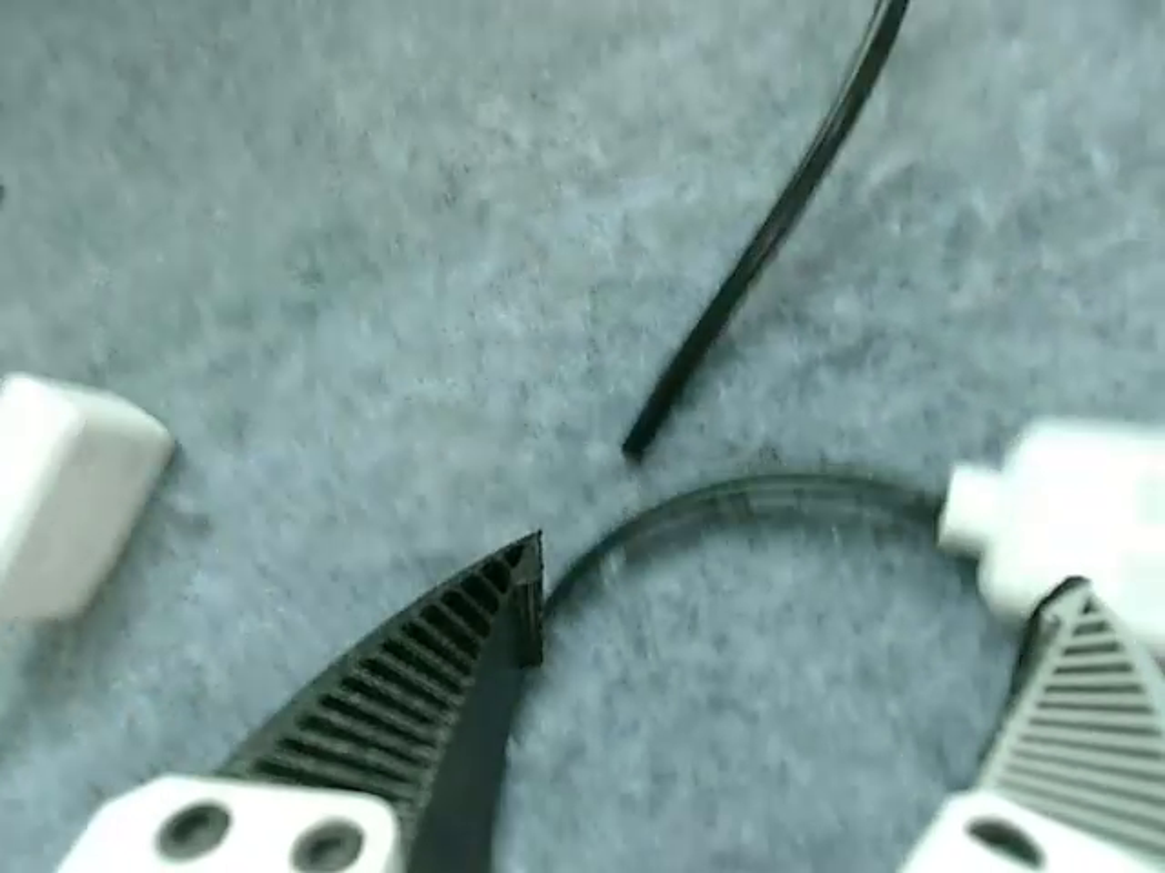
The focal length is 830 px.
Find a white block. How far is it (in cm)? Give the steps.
Position in the image: (62, 493)
Endpoints: (87, 388), (87, 601)
Span in the image = 601 − 388 = 213 px
Actual span ≈ 4.4 cm
Distance from the camera = focal length × actual span ÷ span in the image = 830 × 4.4 ÷ 213 = 17.1 cm
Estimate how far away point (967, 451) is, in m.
0.136
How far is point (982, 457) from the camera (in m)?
0.135
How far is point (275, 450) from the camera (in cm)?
16.5
